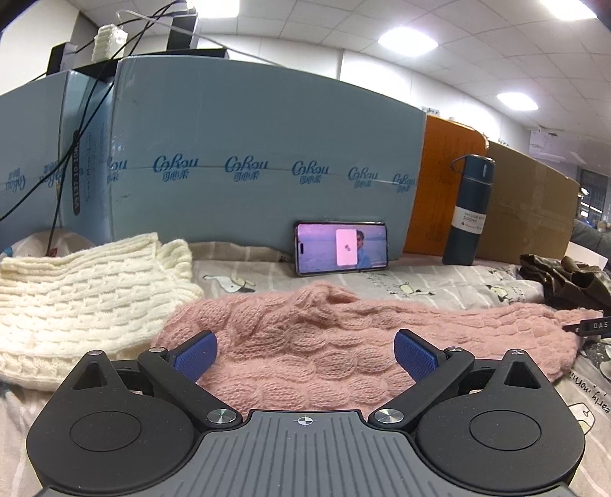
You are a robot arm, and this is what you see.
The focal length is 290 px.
how much farther is the surface at (480, 150) compared to the surface at (155, 134)
(A) 193mm
(B) 280mm
Answer: A
how much farther is the surface at (378, 200) compared to the surface at (316, 120)
(A) 56mm
(B) 88mm
Answer: B
how much farther is the surface at (449, 243) compared to the surface at (77, 202)
(A) 210mm
(B) 1010mm
(C) 460mm
Answer: A
Judging from the image, how far is the surface at (155, 134) from the surface at (316, 120)?
(A) 121mm
(B) 329mm
(C) 200mm
(D) 73mm
Answer: C
Say whether the surface at (283, 137) is located less than 740mm from the camera that shot this.
(A) Yes
(B) No
Answer: A
How far is it from the surface at (77, 202) over to the surface at (378, 200)?
(A) 445mm
(B) 230mm
Answer: A
